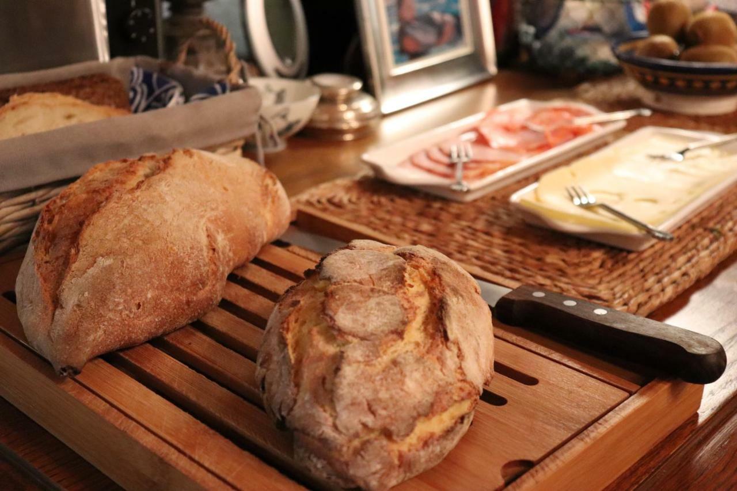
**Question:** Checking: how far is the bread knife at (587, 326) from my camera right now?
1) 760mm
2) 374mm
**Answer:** 1

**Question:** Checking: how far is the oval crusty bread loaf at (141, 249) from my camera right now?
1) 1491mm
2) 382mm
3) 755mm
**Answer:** 3

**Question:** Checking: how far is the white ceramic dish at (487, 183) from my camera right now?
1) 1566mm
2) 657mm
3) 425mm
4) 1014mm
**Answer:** 4

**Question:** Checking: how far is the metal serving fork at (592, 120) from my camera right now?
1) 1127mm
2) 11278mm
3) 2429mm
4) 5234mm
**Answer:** 1

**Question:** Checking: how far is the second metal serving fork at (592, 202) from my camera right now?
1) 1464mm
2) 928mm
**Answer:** 2

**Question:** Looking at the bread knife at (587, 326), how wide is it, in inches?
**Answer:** 1.1in

